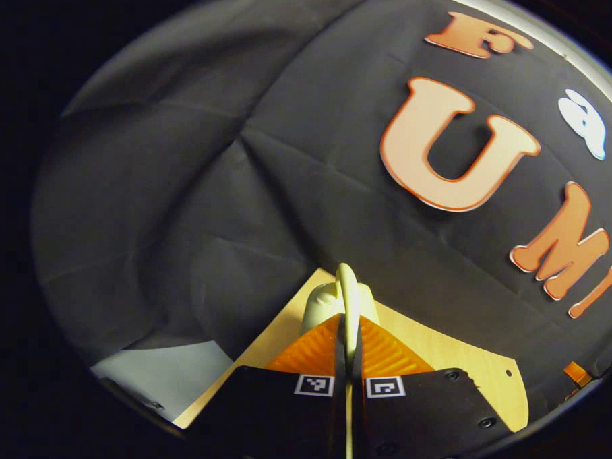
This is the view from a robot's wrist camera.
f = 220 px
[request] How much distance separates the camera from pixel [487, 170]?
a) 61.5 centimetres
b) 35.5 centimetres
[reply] b) 35.5 centimetres
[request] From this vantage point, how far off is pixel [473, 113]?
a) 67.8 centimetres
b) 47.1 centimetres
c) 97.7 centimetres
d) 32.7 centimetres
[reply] d) 32.7 centimetres
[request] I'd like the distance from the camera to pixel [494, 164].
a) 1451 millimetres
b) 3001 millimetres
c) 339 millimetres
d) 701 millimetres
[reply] c) 339 millimetres
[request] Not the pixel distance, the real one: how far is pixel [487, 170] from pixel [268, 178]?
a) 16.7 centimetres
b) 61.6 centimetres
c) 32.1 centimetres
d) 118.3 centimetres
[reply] b) 61.6 centimetres
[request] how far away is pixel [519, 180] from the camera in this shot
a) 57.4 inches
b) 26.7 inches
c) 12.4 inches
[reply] c) 12.4 inches
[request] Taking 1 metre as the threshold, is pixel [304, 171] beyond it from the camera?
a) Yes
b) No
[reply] b) No
